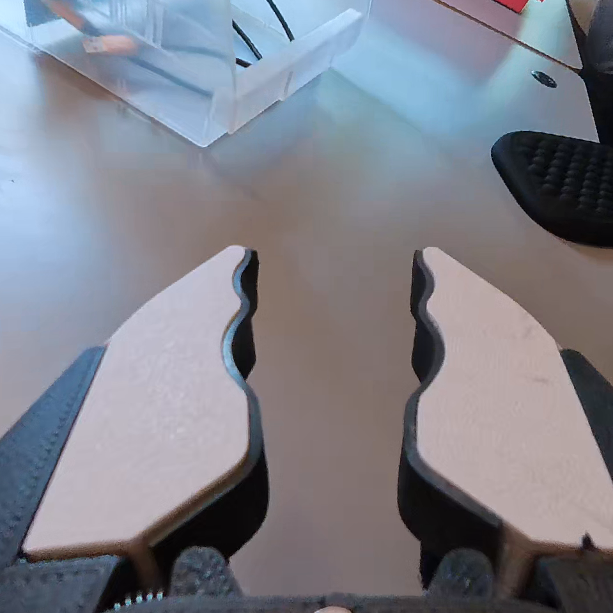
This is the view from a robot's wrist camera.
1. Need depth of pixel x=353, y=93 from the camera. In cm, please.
The picture puts pixel x=353, y=93 at a depth of 42.9 centimeters.
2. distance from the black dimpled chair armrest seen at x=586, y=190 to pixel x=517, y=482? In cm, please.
In the real scene, the black dimpled chair armrest seen at x=586, y=190 and pixel x=517, y=482 are separated by 42.2 centimeters, point to point.
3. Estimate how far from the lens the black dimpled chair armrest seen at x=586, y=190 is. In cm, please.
From the lens, the black dimpled chair armrest seen at x=586, y=190 is about 41.5 centimeters away.
